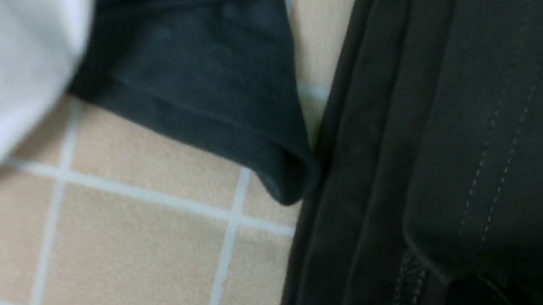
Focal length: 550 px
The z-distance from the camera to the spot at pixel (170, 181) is 15.2 cm.
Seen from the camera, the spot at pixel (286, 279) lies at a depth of 15.5 cm.
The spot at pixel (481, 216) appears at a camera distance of 14.5 cm.
